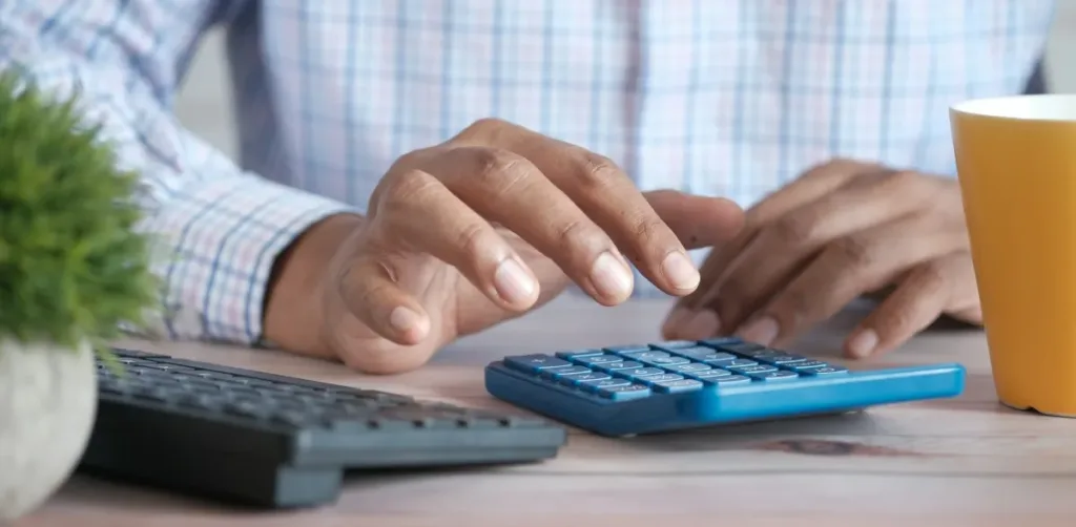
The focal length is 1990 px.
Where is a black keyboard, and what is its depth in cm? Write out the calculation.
Location: (282, 431)
Edge pixels: (97, 423), (562, 444)
Size in pixels = √((562 - 97)² + (444 - 423)²) = 465 px
Real size ≈ 13.2 cm
Distance = focal length · real size / size in pixels = 1990 · 13.2 / 465 = 56.5 cm
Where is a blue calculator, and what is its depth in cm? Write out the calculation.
Location: (702, 386)
Edge pixels: (489, 386), (963, 383)
Size in pixels = √((963 - 489)² + (386 - 383)²) = 474 px
Real size ≈ 15.4 cm
Distance = focal length · real size / size in pixels = 1990 · 15.4 / 474 = 64.7 cm
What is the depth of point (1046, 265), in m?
0.652
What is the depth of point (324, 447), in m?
0.544
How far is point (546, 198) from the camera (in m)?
0.711
